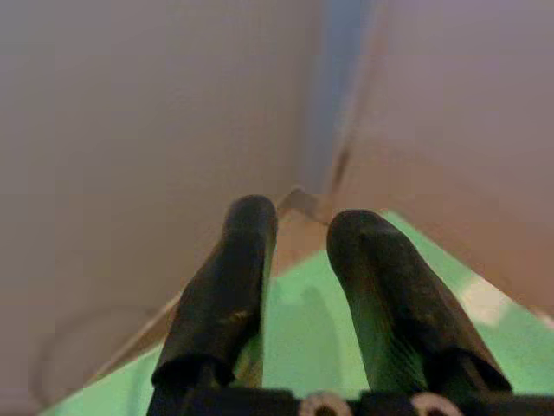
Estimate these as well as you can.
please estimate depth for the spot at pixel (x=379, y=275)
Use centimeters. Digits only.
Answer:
6.8
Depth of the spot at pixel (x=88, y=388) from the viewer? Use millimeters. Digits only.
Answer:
191
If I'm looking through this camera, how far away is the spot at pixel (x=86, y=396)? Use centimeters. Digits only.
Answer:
18.8
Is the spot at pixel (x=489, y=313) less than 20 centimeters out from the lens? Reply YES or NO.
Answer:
NO
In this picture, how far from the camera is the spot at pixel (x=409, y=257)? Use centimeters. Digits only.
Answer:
6.9
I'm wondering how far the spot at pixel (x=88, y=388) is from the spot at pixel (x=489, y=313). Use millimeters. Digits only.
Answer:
258
